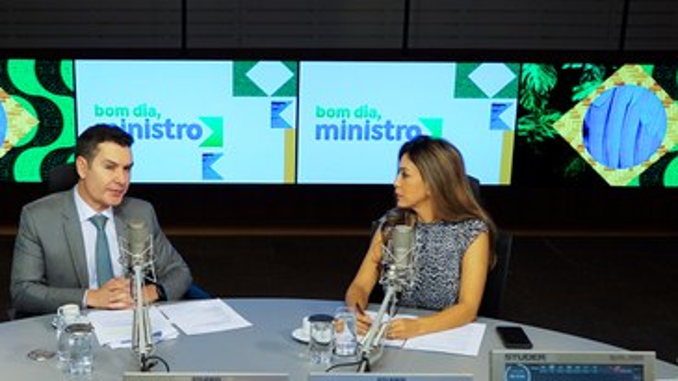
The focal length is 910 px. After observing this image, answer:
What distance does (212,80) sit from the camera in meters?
5.86

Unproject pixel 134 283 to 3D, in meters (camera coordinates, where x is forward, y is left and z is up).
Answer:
(2.41, 0.55, -0.25)

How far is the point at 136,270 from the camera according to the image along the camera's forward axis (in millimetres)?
2377

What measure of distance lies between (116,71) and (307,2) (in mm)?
1653

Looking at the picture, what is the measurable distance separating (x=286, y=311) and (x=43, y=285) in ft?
2.81

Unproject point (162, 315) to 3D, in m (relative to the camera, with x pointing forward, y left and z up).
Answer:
(2.90, 0.57, -0.40)

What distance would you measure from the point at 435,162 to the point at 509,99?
2940 millimetres

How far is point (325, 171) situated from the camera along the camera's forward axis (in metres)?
6.11

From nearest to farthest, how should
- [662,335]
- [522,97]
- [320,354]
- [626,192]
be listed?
[320,354] < [662,335] < [522,97] < [626,192]

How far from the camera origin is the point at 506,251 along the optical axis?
334cm

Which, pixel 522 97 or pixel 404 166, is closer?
pixel 404 166

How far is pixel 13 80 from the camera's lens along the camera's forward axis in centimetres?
561

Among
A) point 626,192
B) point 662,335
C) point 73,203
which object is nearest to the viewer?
point 73,203

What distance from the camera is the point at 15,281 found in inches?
120

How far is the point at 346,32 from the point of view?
6.84m

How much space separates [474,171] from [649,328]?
1.54 meters

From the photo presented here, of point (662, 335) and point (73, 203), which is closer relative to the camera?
point (73, 203)

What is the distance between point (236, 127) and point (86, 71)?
3.34 feet

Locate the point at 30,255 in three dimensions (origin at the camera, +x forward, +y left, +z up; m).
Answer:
(3.10, 1.07, -0.22)

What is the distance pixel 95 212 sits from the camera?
10.6 ft

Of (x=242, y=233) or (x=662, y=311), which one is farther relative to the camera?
(x=242, y=233)

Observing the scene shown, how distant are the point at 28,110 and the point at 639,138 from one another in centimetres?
395

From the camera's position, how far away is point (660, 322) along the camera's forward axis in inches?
209
